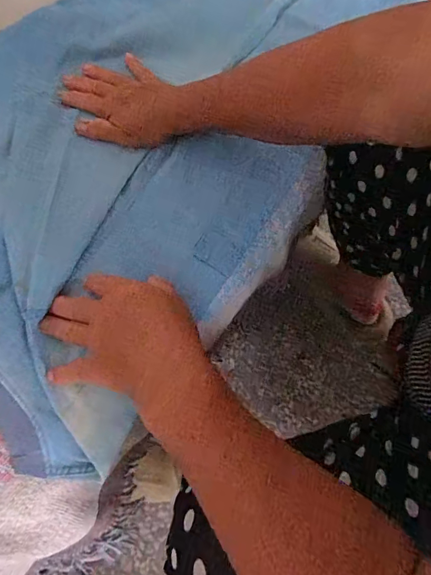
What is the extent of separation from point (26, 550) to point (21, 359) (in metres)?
0.152

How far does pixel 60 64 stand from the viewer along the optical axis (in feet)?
1.494

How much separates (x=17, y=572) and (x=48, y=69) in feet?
1.665

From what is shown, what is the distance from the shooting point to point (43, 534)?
1.200 feet

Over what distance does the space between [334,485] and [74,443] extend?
0.204 m

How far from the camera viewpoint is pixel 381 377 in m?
0.799

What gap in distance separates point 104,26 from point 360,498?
56.6 centimetres

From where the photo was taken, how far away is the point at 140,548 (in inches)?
28.55

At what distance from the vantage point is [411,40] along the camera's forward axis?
0.257 meters

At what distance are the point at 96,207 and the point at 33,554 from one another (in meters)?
0.305

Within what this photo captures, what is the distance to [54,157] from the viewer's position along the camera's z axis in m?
0.411

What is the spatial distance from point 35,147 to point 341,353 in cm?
64.8

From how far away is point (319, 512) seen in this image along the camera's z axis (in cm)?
28.5

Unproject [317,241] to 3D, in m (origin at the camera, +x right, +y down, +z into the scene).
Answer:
(0.198, -0.104, 0.819)

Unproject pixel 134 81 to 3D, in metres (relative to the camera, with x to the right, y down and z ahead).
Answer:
(-0.096, -0.245, 0.439)

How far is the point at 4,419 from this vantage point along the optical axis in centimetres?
34.8

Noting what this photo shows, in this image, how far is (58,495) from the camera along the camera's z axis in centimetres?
36.8

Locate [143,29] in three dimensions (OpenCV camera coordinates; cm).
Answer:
(-9.5, -34.2, 48.3)
